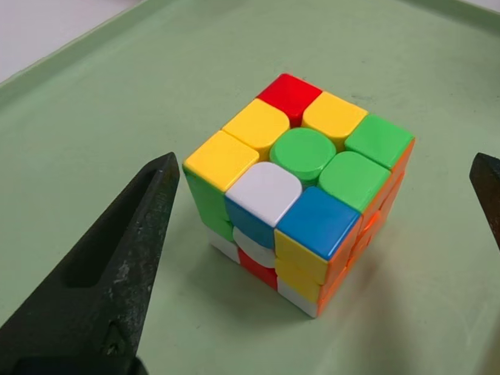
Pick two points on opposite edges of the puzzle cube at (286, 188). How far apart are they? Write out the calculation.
Actual span ≈ 7.5 cm
Edges: (235, 262), (348, 101)
Apparent span = sqrt((348 - 235)^2 + (262 - 101)^2) = 197 px
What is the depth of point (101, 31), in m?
0.236
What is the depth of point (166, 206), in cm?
10.8
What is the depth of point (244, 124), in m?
0.131
